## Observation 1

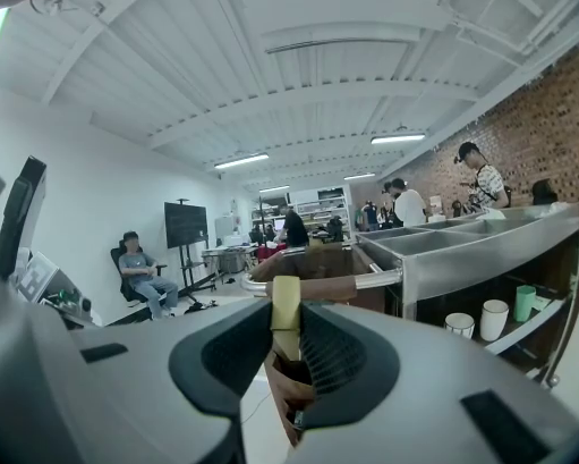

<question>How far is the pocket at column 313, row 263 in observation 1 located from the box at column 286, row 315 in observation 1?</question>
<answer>0.59 meters</answer>
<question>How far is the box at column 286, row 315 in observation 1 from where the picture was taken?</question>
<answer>0.10 meters</answer>
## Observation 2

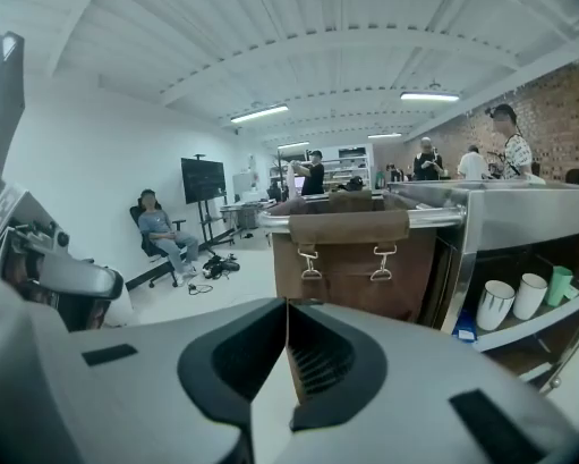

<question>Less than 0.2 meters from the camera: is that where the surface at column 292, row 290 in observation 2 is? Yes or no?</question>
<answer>No</answer>
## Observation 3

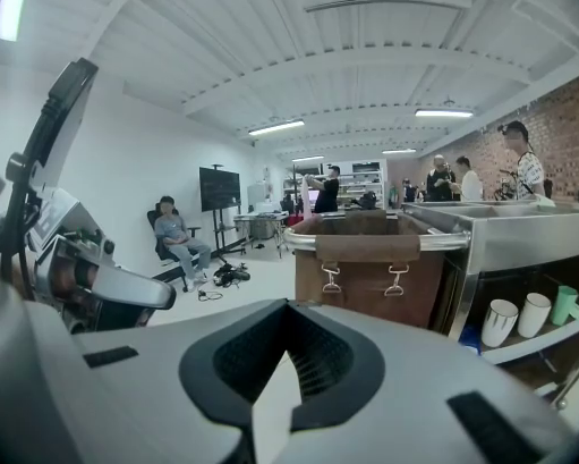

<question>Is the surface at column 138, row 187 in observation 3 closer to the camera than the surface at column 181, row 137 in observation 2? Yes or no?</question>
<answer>Yes</answer>
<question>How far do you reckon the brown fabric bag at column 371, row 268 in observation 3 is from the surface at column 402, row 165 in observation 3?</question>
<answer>5.25 meters</answer>
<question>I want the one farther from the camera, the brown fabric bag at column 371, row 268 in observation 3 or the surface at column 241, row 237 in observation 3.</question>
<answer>The surface at column 241, row 237 in observation 3</answer>
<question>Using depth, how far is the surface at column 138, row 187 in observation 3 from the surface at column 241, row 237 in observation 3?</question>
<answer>2.78 meters</answer>
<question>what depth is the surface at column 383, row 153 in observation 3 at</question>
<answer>4.22 meters</answer>
